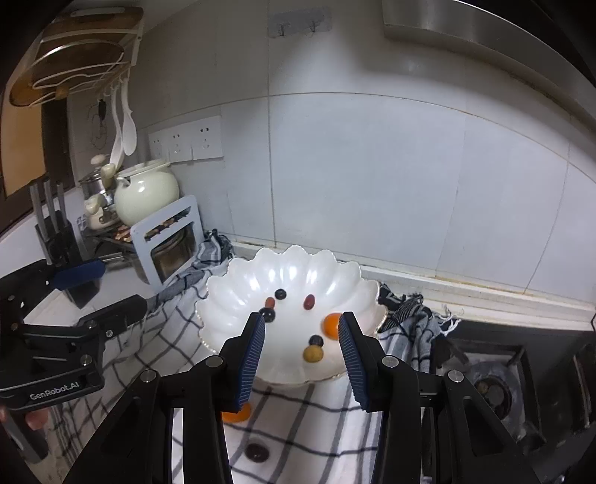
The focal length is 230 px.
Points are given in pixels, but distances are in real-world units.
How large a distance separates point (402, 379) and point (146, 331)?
1.377 feet

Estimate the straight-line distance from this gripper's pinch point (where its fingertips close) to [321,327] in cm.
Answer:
24.2

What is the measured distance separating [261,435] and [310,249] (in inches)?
13.79

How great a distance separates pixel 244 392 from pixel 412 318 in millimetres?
339

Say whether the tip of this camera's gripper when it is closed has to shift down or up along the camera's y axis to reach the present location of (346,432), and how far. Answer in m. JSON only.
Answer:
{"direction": "down", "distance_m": 0.177}

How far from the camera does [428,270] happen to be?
1.310ft

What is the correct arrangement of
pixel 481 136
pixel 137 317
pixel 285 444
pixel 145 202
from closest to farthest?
pixel 137 317 → pixel 285 444 → pixel 481 136 → pixel 145 202

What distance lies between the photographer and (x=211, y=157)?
42.4 centimetres

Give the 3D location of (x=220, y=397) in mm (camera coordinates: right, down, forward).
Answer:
(-27, 48, 63)

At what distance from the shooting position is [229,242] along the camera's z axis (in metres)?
0.51

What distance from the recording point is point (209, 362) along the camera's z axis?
75 millimetres

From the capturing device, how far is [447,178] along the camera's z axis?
0.30 meters

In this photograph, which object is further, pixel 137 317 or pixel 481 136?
pixel 481 136

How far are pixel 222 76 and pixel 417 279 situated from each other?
55.0 centimetres

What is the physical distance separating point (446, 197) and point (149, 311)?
1.889 ft

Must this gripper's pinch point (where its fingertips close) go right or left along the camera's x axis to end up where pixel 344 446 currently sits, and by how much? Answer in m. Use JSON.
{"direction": "right", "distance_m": 0.049}

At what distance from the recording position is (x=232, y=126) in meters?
0.38

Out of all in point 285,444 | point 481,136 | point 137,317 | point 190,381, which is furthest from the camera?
point 481,136

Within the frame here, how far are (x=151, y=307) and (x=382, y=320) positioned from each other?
1.344 ft

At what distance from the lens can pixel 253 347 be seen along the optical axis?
3.73 inches

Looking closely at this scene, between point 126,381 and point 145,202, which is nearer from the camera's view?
point 126,381

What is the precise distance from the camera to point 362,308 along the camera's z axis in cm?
35.8

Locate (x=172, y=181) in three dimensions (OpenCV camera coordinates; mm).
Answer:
(-276, -160, 418)

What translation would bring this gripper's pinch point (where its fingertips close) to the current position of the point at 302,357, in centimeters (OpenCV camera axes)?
(0.0, 11.0, 17.9)

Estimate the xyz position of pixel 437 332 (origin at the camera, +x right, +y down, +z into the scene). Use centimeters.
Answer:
(21.4, 12.0, 30.3)

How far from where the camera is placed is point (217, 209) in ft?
1.63
